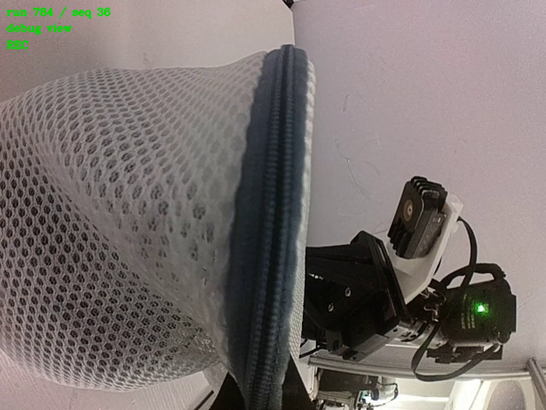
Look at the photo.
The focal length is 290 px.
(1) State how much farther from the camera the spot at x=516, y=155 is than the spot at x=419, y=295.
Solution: ~30.1 cm
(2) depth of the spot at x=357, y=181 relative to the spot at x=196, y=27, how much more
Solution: ~38.4 cm
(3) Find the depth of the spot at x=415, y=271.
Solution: ~19.0 cm
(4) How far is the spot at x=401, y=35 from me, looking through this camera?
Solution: ~59.1 cm
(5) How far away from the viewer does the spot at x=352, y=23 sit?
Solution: ~63.3 cm
